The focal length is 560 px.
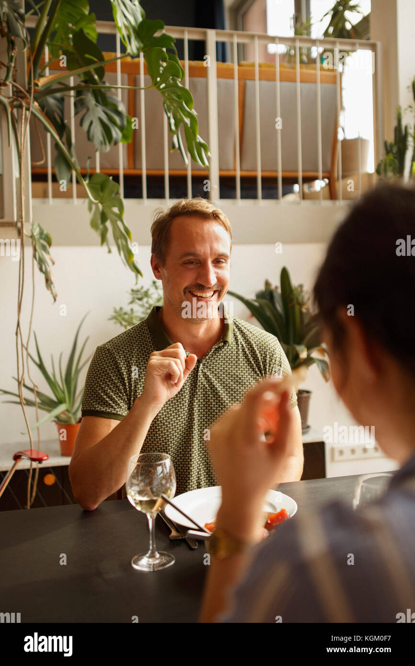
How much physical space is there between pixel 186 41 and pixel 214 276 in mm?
2462

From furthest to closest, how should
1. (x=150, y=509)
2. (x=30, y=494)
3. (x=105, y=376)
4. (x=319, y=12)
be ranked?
(x=319, y=12) → (x=30, y=494) → (x=105, y=376) → (x=150, y=509)

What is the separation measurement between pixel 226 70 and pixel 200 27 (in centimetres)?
354

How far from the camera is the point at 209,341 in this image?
1.76 meters

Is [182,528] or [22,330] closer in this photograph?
[182,528]

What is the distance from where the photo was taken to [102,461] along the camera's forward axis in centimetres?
133

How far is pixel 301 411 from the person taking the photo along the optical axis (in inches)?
120

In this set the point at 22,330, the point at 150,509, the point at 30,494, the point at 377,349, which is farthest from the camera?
the point at 22,330

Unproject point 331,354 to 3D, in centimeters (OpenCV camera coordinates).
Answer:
(13, 2, 57)

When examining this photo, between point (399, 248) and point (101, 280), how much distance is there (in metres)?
2.84

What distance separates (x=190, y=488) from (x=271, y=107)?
3106mm

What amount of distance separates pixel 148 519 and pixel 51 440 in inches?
89.5

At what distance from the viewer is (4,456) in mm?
2809

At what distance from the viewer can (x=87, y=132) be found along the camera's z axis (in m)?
2.23

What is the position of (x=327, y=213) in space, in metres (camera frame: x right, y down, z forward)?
(0.79, -0.79, 3.72)

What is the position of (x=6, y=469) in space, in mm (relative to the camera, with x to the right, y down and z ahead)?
(-951, 648, 2660)

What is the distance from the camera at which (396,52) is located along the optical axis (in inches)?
153

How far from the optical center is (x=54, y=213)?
323cm

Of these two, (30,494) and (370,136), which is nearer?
(30,494)

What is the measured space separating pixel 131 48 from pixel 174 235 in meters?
0.82

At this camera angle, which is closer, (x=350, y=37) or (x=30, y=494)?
(x=30, y=494)

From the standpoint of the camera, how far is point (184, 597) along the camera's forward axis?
849 millimetres

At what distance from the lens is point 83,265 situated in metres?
3.19
